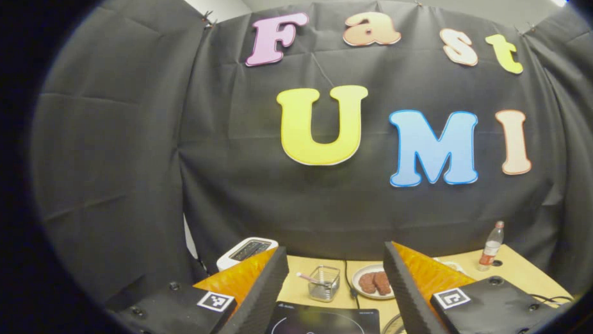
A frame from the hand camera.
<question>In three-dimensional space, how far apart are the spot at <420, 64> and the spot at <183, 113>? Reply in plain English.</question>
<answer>Straight line: 114.0 cm.</answer>
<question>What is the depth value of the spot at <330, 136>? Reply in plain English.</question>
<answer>Around 74.5 cm.</answer>
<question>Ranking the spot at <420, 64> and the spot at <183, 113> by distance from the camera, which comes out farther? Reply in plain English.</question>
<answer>The spot at <183, 113> is deeper.</answer>
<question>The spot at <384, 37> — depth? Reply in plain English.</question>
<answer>It's 71.9 cm away.</answer>
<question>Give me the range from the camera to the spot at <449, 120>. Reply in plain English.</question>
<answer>Roughly 58.5 cm from the viewpoint.</answer>
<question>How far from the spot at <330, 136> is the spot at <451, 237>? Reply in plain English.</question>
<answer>Close to 68.0 cm.</answer>
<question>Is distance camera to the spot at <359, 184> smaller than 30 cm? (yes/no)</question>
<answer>no</answer>
